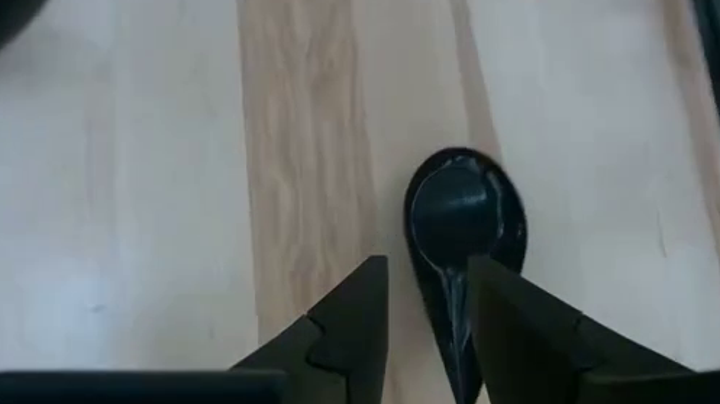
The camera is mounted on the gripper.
The left/right displacement of the glossy black teardrop-shaped mini plate at (464, 209) relative to the tool tip is 1.8 centimeters to the right.
Depth-wise, along the approach, the glossy black teardrop-shaped mini plate at (464, 209) lies in front of the fingers by 7.0 centimeters.
